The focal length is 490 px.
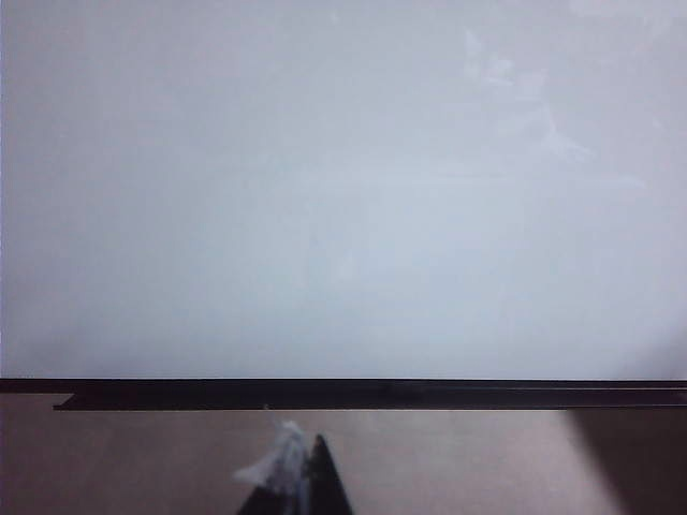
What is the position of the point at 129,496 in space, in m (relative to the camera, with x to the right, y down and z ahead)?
(-0.172, 0.184, 0.378)

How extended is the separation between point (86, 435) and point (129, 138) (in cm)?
26.2

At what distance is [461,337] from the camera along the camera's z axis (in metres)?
0.47

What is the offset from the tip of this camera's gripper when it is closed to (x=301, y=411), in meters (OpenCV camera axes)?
(-0.039, 0.106, 0.363)

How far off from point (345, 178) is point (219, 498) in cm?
27.1

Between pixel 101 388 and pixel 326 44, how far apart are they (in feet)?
1.27

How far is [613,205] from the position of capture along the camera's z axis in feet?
1.36

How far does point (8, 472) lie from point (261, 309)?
0.24 metres

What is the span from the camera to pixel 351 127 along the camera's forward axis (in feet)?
1.26

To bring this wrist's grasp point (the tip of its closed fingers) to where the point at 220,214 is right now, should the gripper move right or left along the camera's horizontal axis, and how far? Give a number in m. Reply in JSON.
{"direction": "left", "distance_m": 0.103}

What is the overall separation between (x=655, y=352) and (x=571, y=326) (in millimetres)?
93

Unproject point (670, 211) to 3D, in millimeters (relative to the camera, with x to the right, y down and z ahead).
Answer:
(270, -40, 417)

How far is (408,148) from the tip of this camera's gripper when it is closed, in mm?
328

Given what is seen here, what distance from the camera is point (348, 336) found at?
0.47m

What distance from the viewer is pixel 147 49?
36.2cm

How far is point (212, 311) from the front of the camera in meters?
0.45

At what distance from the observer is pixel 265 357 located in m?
0.47

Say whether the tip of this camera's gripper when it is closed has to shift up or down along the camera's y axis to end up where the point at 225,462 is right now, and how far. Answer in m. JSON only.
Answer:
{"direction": "down", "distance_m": 0.133}

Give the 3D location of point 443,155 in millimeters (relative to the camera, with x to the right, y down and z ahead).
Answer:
(74, -84, 395)

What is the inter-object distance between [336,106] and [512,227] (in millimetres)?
181

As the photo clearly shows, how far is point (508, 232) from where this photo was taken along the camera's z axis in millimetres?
423

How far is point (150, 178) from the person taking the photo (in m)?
0.40
